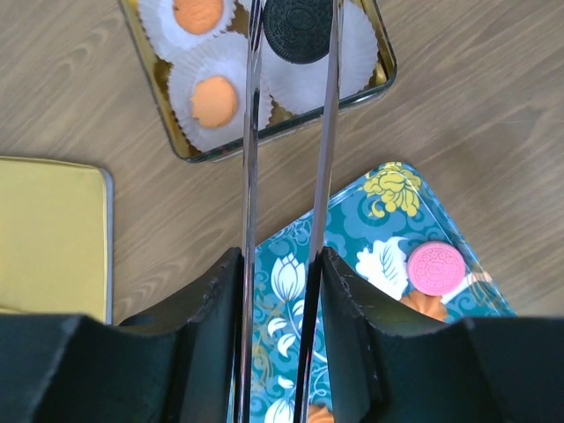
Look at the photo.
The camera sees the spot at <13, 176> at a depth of 13.7 in.
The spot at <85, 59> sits 12.5 in from the camera.
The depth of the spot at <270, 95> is 10.5 in.
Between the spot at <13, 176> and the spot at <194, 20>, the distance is 9.6 in.
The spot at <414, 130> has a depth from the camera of 10.9 in.
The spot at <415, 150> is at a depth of 10.9 in.
